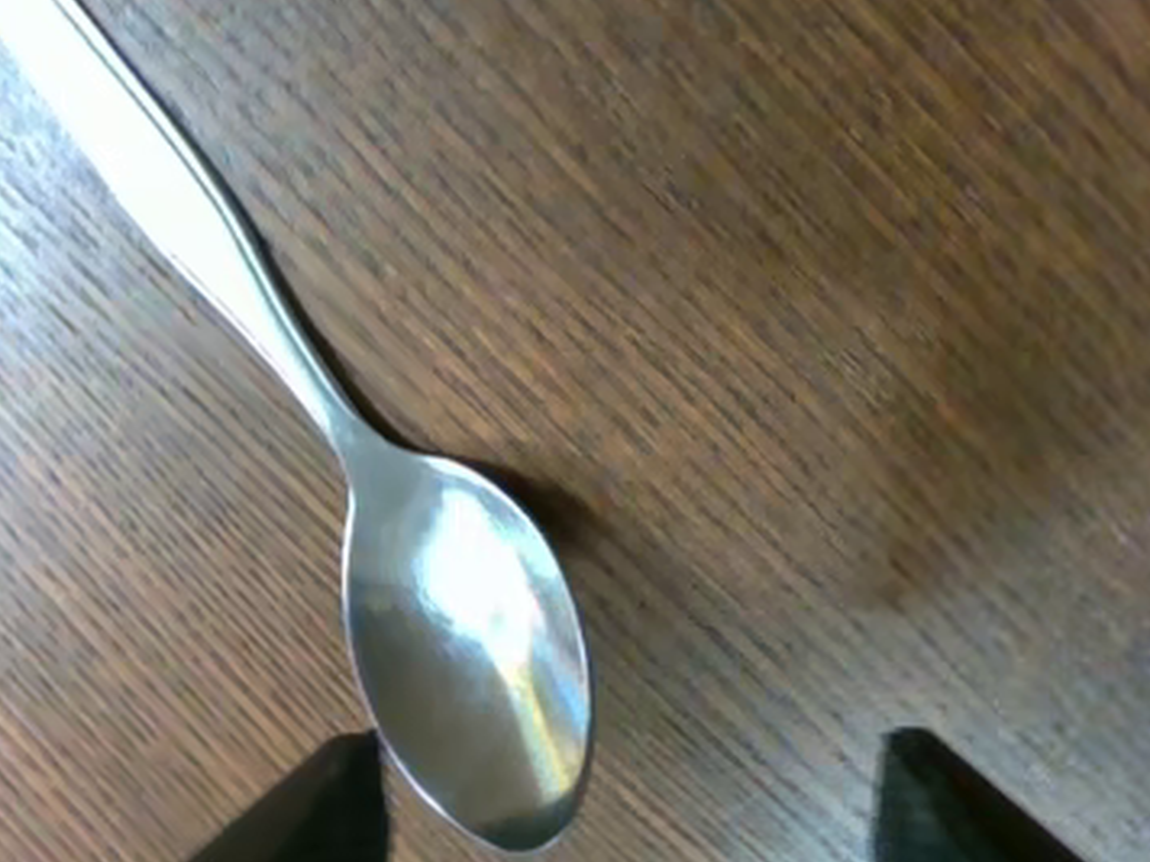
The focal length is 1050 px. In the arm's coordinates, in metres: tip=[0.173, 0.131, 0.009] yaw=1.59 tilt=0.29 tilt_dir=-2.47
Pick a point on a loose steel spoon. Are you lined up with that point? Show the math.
Loose steel spoon: at (466, 656)
Where the gripper would land: (667, 680)
Error right in the picture ≈ -0.023 m
Error up in the picture ≈ 0.001 m
Picture right, in the arm's axes = (cos(yaw), sin(yaw)) = (cos(1.59), sin(1.59)) = (-0.019, 1.000)
Picture up, in the arm's axes = (-sin(yaw), cos(yaw)) = (-1.000, -0.019)
Move = error right * picture right + error up * picture up = -0.023 * (-0.019, 1.000) + 0.001 * (-1.000, -0.019) = (-0.001, -0.023) m
Target = tip + move = (0.173, 0.131) + (-0.001, -0.023) = (0.172, 0.108) m
Distance to move = sqrt((-0.001)^2 + (-0.023)^2) = 0.023 m
Lined up (within 0.02 m)? 0.023 >= 0.02, so no
